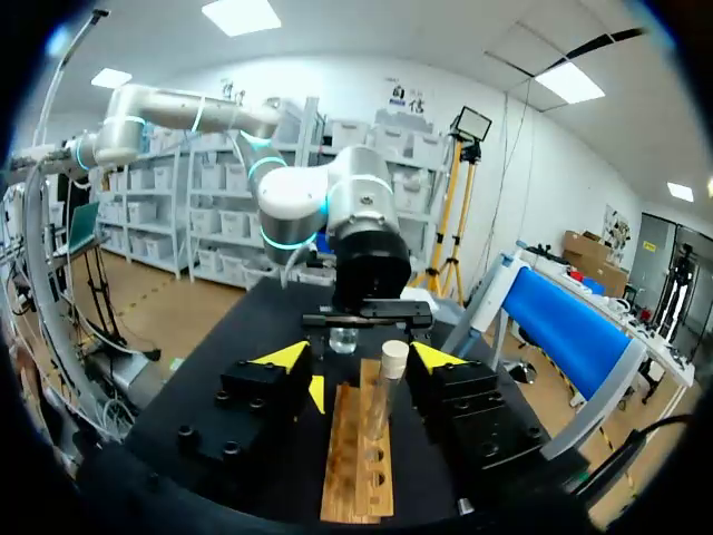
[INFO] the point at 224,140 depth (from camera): 1.7 m.
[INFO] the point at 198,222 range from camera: 1.9 m.
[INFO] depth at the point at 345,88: 2.0 m.
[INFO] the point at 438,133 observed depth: 2.1 m.
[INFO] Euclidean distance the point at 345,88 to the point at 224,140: 1.3 m.
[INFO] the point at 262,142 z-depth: 0.5 m.
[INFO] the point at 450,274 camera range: 2.1 m.
